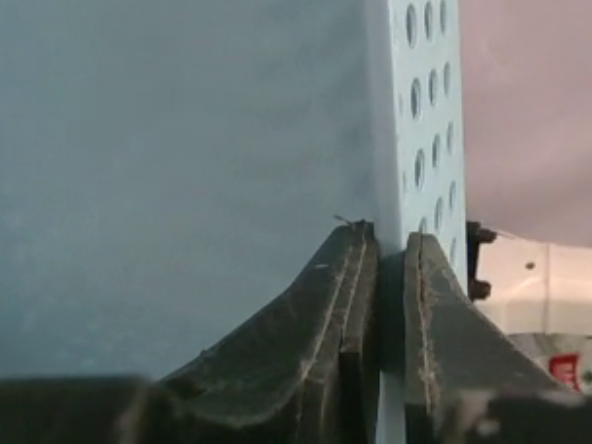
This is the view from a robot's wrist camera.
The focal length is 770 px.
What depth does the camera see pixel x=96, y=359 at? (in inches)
Roughly 10.6 inches.
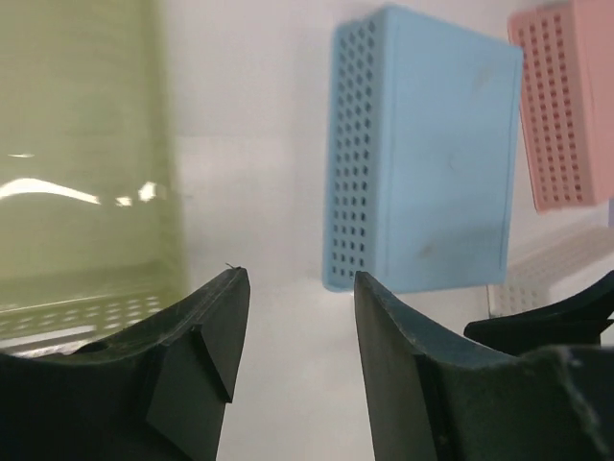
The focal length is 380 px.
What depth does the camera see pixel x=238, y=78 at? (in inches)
Roughly 14.0 inches.
